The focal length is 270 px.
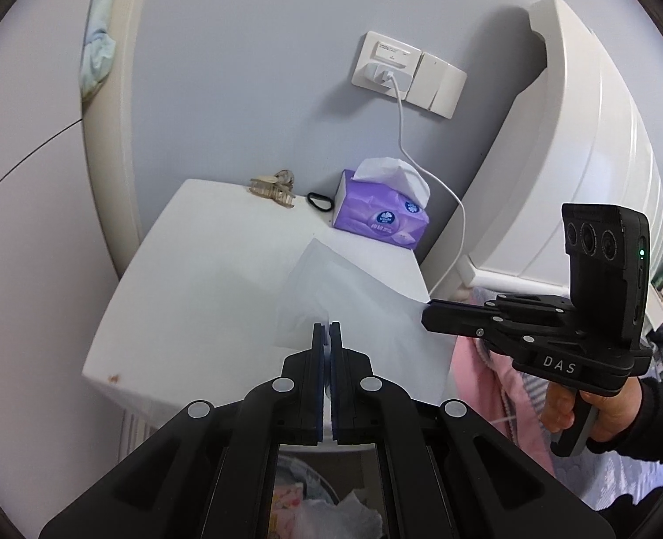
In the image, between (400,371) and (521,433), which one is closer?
(400,371)

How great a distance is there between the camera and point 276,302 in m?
0.266

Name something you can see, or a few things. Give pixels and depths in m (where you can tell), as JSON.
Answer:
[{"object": "white charger cable", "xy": [463, 224]}, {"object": "black hair tie", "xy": [320, 202]}, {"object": "white bedside table", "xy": [205, 264], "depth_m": 0.272}, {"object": "thin translucent white plastic sheet", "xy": [363, 312], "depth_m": 0.157}, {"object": "trash bin", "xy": [328, 511]}, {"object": "beige hair clip", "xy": [271, 191], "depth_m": 0.380}]

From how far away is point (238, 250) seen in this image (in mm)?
300

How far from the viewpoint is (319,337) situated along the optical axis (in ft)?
0.346

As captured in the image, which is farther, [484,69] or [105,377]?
[484,69]

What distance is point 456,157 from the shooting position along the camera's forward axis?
397mm

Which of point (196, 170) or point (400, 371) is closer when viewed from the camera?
point (400, 371)

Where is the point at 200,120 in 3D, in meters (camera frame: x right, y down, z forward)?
(-0.188, -0.215, 0.317)

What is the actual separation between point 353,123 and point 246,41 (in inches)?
7.78

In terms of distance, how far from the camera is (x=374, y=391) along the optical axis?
0.070 meters

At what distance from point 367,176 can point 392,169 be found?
3.6 cm

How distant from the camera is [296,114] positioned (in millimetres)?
337

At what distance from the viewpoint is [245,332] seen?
231 millimetres

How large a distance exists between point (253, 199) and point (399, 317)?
0.979 feet

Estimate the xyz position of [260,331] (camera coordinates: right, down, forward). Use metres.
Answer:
(-0.065, 0.056, 0.237)

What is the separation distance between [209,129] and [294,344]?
35.2cm

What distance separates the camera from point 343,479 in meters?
0.509
